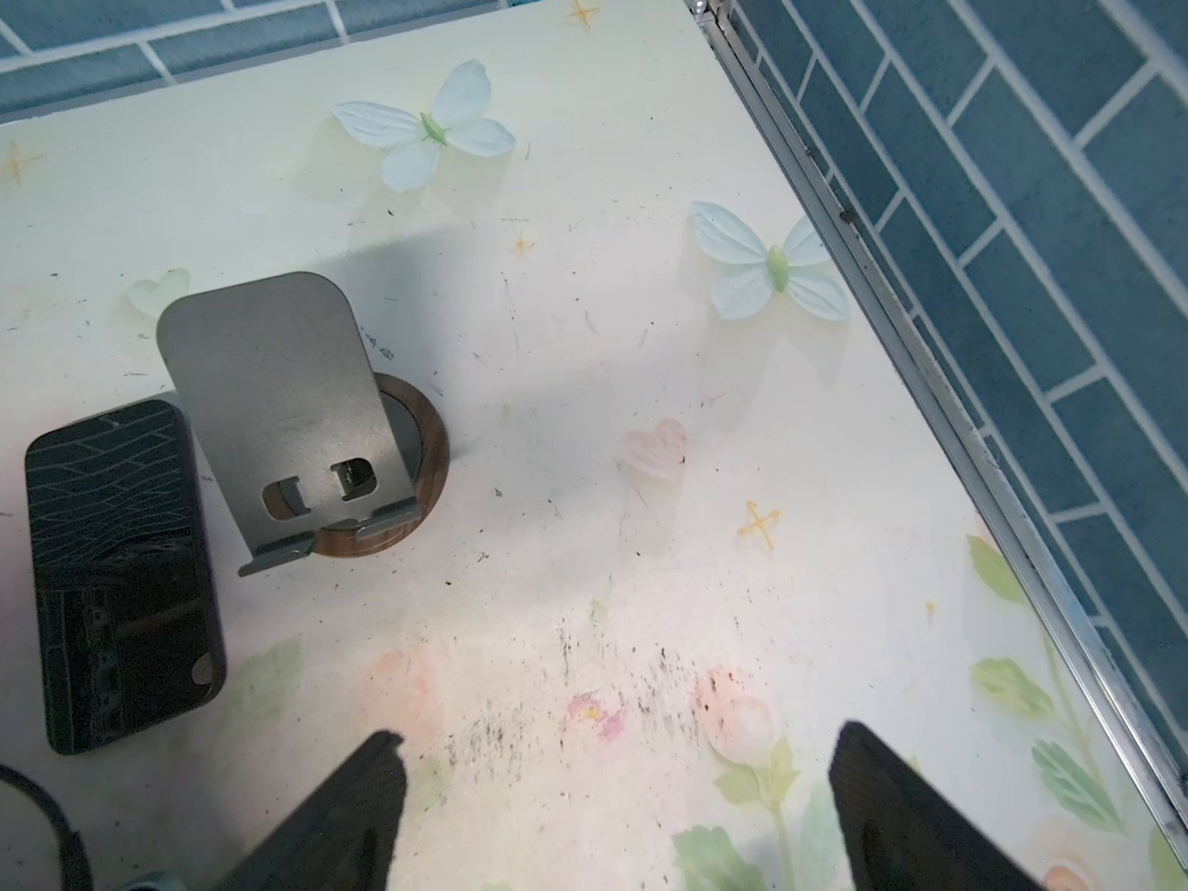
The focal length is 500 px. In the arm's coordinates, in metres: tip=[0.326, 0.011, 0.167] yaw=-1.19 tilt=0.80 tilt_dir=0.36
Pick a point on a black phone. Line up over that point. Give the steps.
Black phone: at (125, 601)
Where the gripper would land: (600, 691)
Offset right in the picture: about -0.225 m
Offset up in the picture: about 0.041 m
Picture right, in the arm's axes = (cos(yaw), sin(yaw)) = (cos(-1.19), sin(-1.19)) = (0.372, -0.928)
Picture up, in the arm's axes = (-sin(yaw), cos(yaw)) = (0.928, 0.372)
Move = offset right * picture right + offset up * picture up = -0.225 * (0.372, -0.928) + 0.041 * (0.928, 0.372) = (-0.046, 0.224) m
New position = tip + move = (0.326, 0.011) + (-0.046, 0.224) = (0.280, 0.235) m
Length of the move = sqrt((-0.046)^2 + 0.224^2) = 0.229 m
Lined up before moving (within 0.02 m)? 0.229 >= 0.02, so no
